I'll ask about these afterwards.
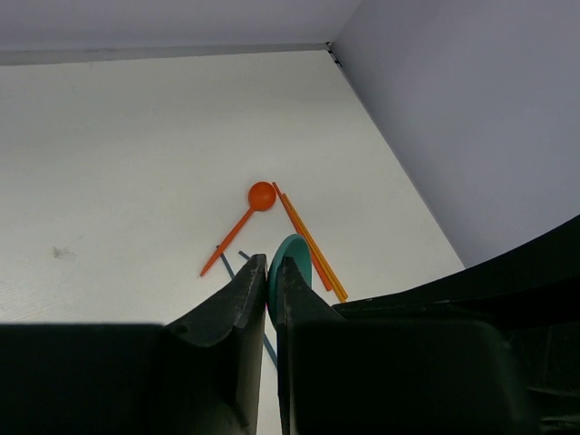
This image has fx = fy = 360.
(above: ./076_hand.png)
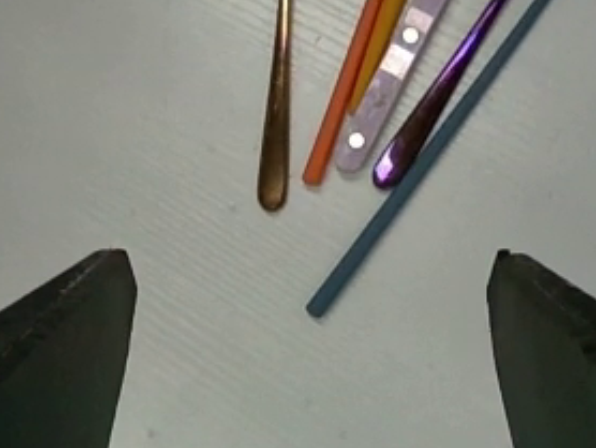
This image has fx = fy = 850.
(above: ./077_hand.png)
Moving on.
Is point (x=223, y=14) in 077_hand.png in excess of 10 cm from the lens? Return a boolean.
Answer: True
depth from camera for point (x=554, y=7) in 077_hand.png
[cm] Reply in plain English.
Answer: Roughly 31.8 cm from the viewpoint.
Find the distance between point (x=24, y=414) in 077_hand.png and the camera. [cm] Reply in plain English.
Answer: The depth is 10.0 cm.
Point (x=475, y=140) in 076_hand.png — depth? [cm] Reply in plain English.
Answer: 65.6 cm from the camera.
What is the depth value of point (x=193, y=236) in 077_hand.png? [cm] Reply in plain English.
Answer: Its depth is about 32.6 cm.
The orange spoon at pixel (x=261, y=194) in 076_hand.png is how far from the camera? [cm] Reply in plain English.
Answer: I'd estimate 51.7 cm.
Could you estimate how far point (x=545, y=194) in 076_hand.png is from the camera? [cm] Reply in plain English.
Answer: 60.0 cm.
